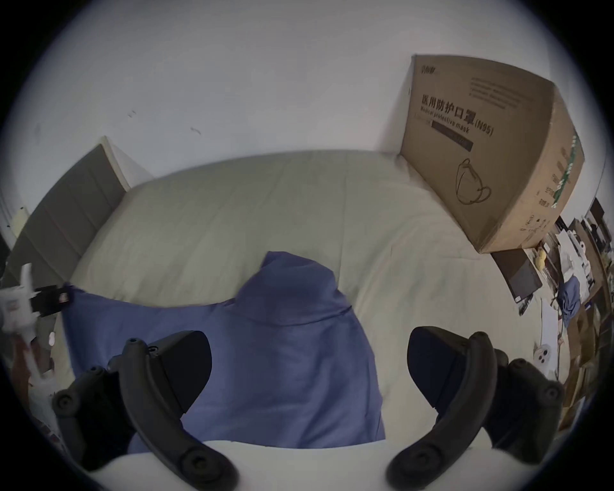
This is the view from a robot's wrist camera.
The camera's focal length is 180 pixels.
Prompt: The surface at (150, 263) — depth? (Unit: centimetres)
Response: 34.0 cm.

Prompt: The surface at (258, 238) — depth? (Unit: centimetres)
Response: 37.7 cm.

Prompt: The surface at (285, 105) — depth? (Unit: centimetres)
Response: 56.5 cm.

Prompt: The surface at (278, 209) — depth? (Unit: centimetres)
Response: 43.9 cm.

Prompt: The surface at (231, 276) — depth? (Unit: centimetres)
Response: 31.8 cm.

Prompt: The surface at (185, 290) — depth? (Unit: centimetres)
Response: 29.8 cm.

